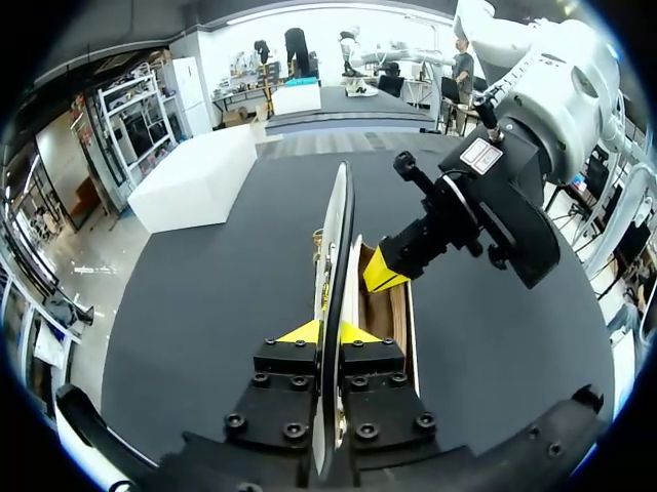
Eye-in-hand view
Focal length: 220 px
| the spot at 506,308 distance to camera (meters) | 0.298 |
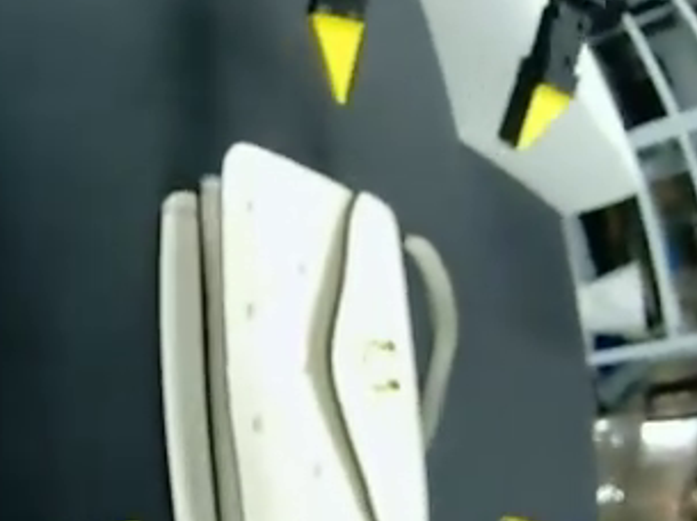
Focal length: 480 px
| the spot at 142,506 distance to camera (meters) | 0.181 |
